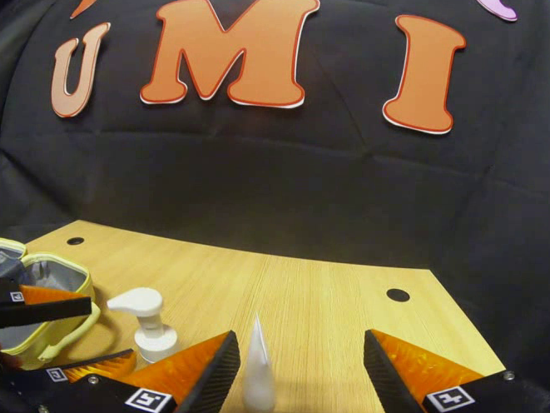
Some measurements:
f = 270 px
**Question:** How much distance separates the camera from the point at (351, 229)?
A) 292 mm
B) 150 mm
C) 567 mm
**Answer:** C)

**Question:** What is the depth value of the point at (215, 285)?
A) 1937 mm
B) 502 mm
C) 986 mm
D) 3805 mm
**Answer:** B)

**Question:** How far off is the point at (369, 400) from the point at (351, 229)?
A) 400 mm
B) 850 mm
C) 188 mm
D) 88 mm
**Answer:** A)

